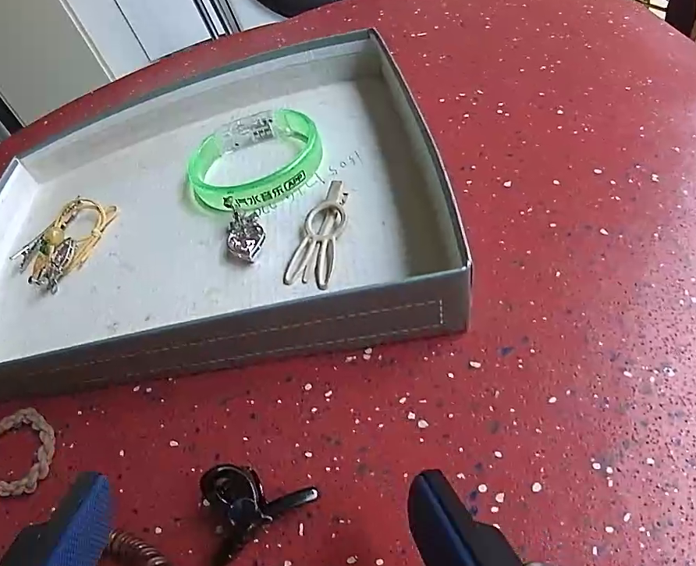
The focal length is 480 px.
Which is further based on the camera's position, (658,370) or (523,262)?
(523,262)

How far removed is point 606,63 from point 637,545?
30.2 cm

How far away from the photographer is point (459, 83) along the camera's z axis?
286 mm

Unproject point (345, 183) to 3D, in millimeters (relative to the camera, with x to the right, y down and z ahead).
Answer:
(0, -50, 237)

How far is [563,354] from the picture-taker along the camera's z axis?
16.5cm

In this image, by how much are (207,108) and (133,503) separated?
0.854 feet

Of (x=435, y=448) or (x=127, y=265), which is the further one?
(x=127, y=265)

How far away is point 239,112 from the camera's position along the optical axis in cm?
31.1

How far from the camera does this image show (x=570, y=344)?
0.547ft

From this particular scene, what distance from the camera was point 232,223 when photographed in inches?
9.02

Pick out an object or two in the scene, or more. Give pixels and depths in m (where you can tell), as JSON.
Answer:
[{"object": "heart-shaped pendant", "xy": [245, 240], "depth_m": 0.218}, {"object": "translucent green bangle", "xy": [254, 163]}, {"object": "pale looped hairpin", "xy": [319, 247], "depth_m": 0.209}]

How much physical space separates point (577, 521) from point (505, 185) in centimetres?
15.3

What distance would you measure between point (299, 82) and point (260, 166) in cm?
8.5

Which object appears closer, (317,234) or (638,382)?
(638,382)

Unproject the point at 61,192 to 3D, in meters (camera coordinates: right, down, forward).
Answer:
(-0.211, -0.076, 0.312)

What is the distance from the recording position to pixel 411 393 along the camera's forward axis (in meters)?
0.168

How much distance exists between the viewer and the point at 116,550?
138 mm

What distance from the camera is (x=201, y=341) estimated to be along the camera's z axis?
0.551 ft
